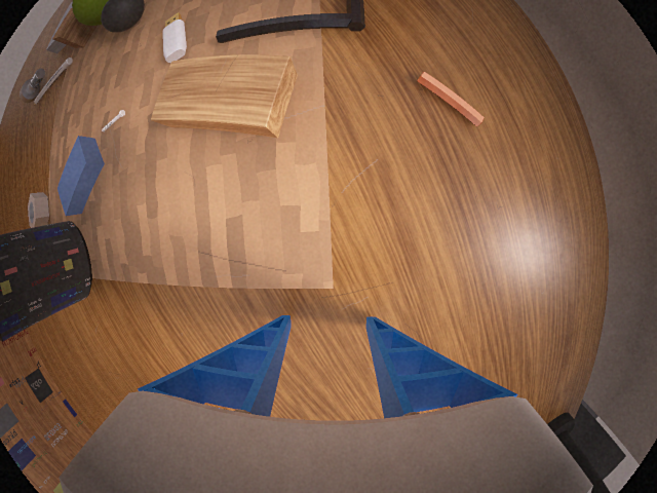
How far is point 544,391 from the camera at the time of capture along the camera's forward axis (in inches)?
5.05

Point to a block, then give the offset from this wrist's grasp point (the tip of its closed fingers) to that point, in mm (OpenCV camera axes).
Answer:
(227,93), offset (-45, -106, -35)

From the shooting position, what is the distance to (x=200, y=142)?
0.350 feet

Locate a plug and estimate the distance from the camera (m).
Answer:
[174,38], 0.084 m

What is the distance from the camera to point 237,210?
113 mm

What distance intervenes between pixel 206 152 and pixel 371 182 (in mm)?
87

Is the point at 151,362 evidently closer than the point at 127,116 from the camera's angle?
No

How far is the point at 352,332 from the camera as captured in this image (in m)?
0.122

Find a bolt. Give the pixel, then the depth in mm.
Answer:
(121, 115), 101 mm

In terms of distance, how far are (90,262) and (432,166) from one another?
0.853 feet

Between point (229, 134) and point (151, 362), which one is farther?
point (151, 362)

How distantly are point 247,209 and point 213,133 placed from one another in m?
0.047

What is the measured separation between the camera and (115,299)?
5.23 inches

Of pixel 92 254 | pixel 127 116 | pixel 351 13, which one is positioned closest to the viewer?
pixel 351 13

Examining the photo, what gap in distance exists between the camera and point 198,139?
106 mm

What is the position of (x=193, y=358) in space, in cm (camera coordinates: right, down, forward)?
(-9.5, 7.9, 13.5)

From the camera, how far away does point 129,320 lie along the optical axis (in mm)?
135

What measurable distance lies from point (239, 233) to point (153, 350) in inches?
5.15

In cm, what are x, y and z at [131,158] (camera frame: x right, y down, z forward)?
(-12.9, -5.8, 11.0)

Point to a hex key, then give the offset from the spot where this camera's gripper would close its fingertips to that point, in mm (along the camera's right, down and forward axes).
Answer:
(298, 23), offset (-16, -156, -34)

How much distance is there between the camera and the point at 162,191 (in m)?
0.113
